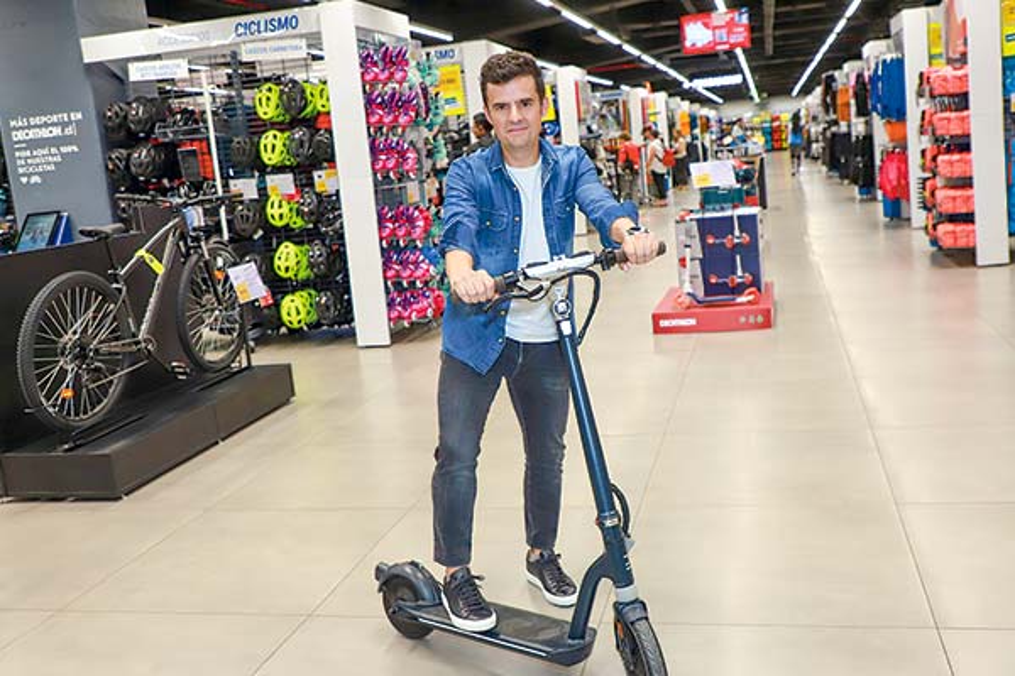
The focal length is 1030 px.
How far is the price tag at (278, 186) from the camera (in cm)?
823.4
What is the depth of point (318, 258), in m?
8.141
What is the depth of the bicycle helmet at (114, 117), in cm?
846.1
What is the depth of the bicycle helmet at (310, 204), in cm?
813.3
